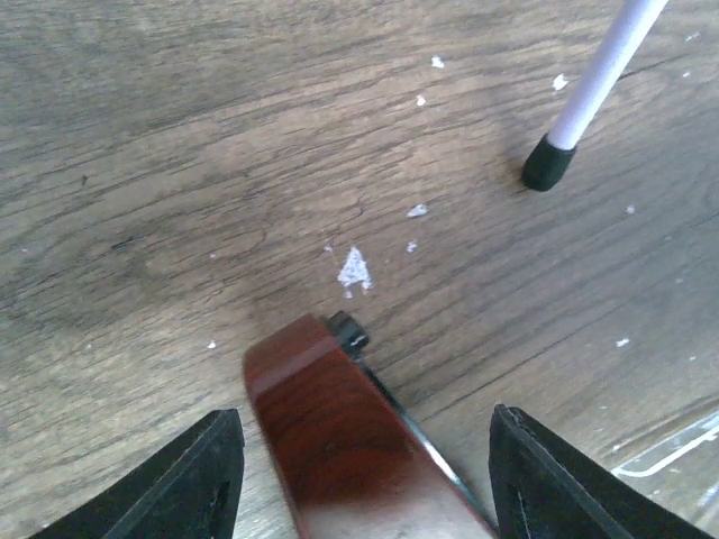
Input: Who's closer to the camera, the point at x=317, y=453 or the point at x=135, y=446?
Output: point at x=317, y=453
Input: Depth estimate for the point at x=472, y=256, please. In m, please.
Output: 0.219
Input: How far apart are the point at x=118, y=155 and the point at x=317, y=453 in real space, point to point? In m, please.
Output: 0.135
Input: Which is further into the scene, the point at x=401, y=394 or the point at x=117, y=217?
Output: point at x=401, y=394
